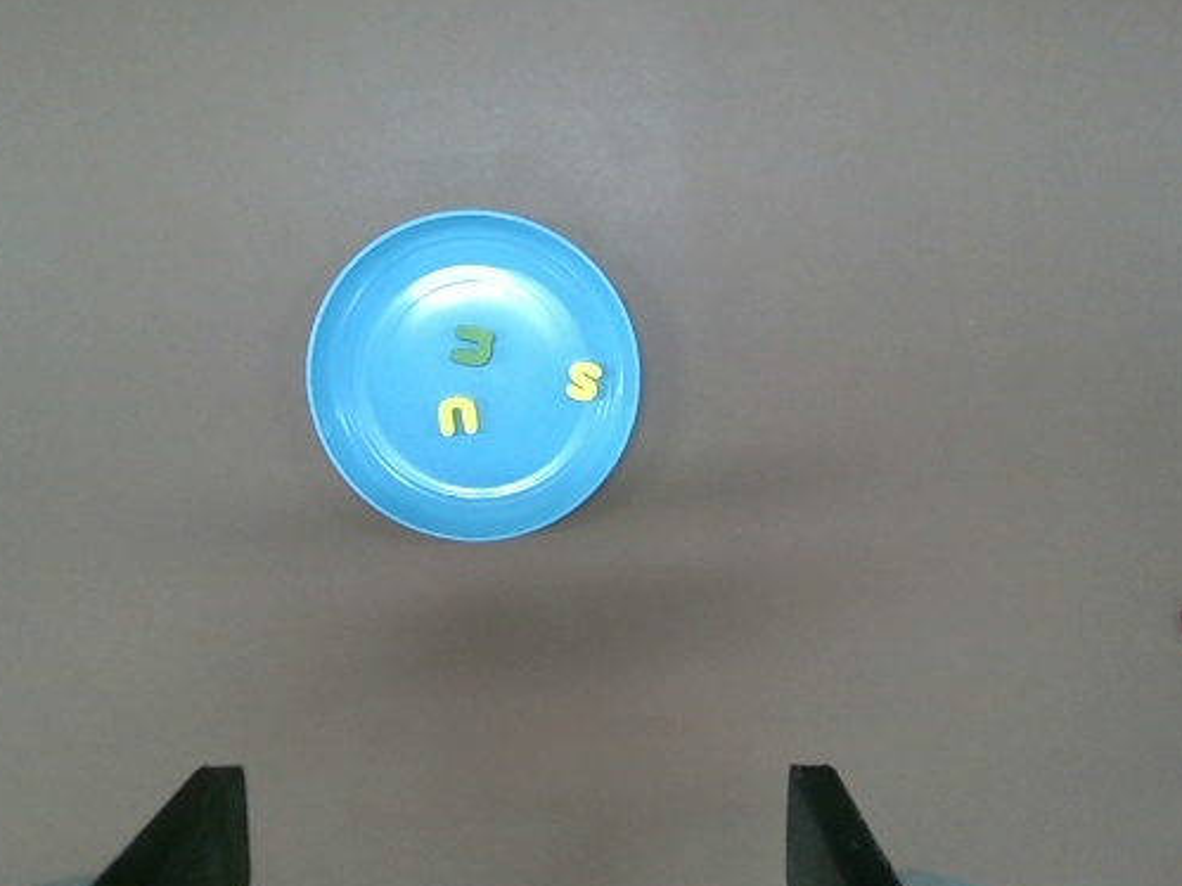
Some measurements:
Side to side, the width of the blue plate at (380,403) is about 19.9 centimetres.
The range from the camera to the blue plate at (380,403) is 56.2 centimetres.
